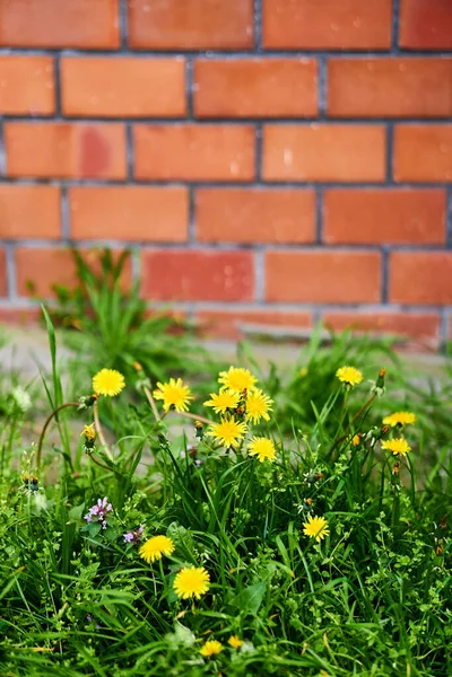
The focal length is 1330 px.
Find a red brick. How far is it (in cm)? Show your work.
Position in the image: (123, 87)
Opposite edges: (62, 86), (184, 88)
Size in the image = sqrt((184 - 62)**2 + (88 - 86)**2) = 122 px
Actual size ~ 22.8 cm
Distance = focal length * actual size / size in the image = 1330 * 22.8 / 122 = 248.6 cm
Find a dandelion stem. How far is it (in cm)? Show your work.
Position in the image: (46, 427)
Opposite edges: (36, 467), (67, 402)
Size in the image = sqrt((67 - 36)**2 + (467 - 402)**2) = 72 px
Actual size ~ 10.1 cm
Distance = focal length * actual size / size in the image = 1330 * 10.1 / 72 = 186.6 cm
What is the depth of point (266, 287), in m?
2.567
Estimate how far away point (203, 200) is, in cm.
252.8
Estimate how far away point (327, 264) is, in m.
2.549
